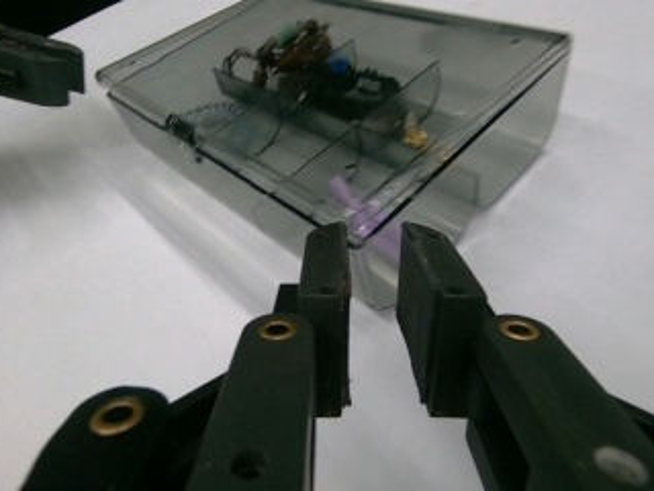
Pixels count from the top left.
Please tell me the depth of the box seen at (x=344, y=93) as seen from the camera. Report lengths in centimeters. 23.0 centimeters
How far is point (x=620, y=48) from me, looking through this camera, in centimeters? 23.5 centimeters
Depth check: which is nearer the camera, point (x=409, y=371) or point (x=428, y=111)? point (x=409, y=371)
Roughly how much farther back than point (x=368, y=211) is point (x=191, y=170), in centimeters? 9.7 centimeters
How far is point (x=368, y=211) to the box seen at (x=344, y=93), in centimeters? 12.8 centimeters
Point (x=80, y=41) is less than 81 centimeters from camera, true? Reply YES or NO. YES
How far is point (x=80, y=41) from point (x=191, y=170), in centimeters? 31.5 centimeters
Camera-to-point (x=121, y=432) range, in centimeters? 5.5 centimeters
